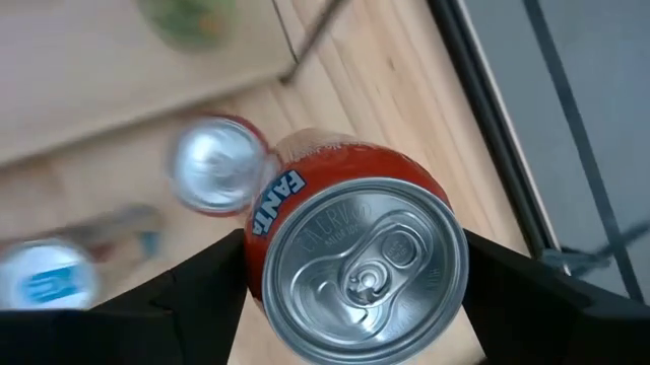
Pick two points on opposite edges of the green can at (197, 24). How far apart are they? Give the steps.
Actual span ≈ 6.0 cm
Opposite edges: (151, 24), (232, 24)
Apparent span = 232 - 151 = 81 px
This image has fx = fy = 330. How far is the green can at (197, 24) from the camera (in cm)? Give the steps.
Depth = focal length * actual span / apparent span = 330 * 6.0 / 81 = 24.4 cm
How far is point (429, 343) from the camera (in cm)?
8.7
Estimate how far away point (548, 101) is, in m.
1.338
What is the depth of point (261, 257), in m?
0.079
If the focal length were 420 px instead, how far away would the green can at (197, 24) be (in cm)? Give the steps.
Depth = focal length * actual span / apparent span = 420 * 6.0 / 81 = 31.1 cm
